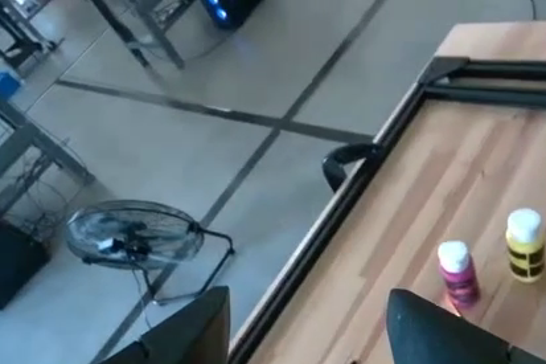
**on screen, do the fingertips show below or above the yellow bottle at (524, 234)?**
below

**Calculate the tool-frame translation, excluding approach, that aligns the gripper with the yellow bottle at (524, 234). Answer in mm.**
233 millimetres to the right, then 79 millimetres down

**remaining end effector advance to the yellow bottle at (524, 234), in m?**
approximately 0.289 metres

